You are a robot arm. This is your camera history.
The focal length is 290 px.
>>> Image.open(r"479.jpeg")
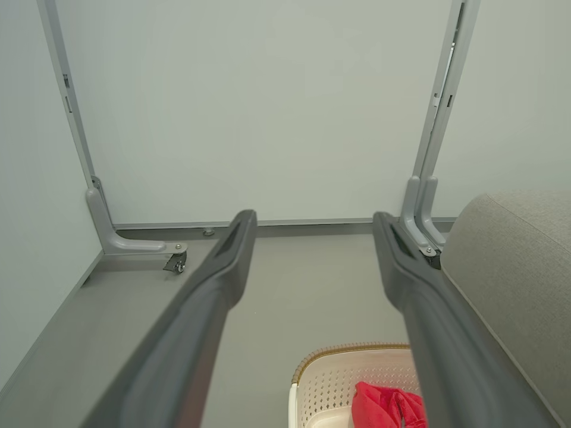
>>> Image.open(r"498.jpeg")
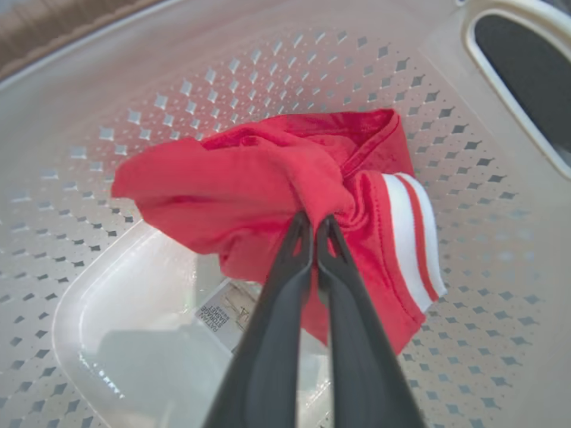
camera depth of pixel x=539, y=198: 16.9 cm.
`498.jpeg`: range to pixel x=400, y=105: 18.5 cm.
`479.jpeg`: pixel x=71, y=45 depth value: 67.8 cm.
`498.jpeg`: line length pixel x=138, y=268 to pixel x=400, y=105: 20.5 cm.
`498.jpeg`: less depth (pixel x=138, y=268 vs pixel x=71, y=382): Pixel x=71, y=382.
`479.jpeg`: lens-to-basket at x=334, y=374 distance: 50.1 cm.
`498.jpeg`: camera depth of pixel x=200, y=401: 21.4 cm.
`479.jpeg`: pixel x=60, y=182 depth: 63.7 cm.
